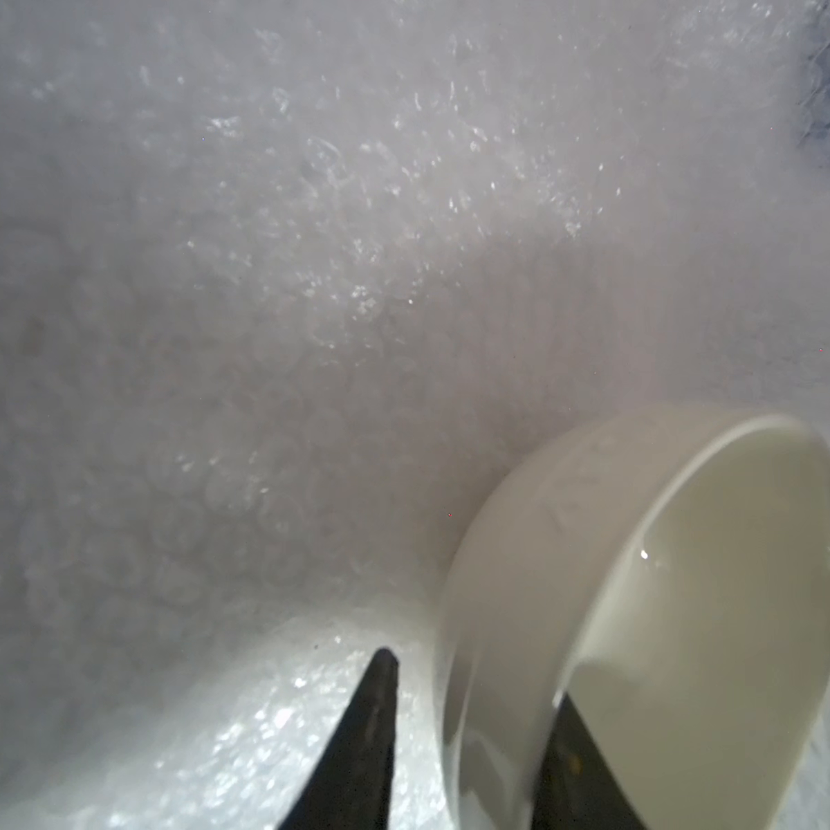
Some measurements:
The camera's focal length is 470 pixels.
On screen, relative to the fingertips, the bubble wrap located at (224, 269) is higher.
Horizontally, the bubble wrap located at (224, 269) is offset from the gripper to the left.
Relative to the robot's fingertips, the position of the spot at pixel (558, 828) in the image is lower.
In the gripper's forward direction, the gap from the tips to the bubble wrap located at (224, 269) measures 3 cm.
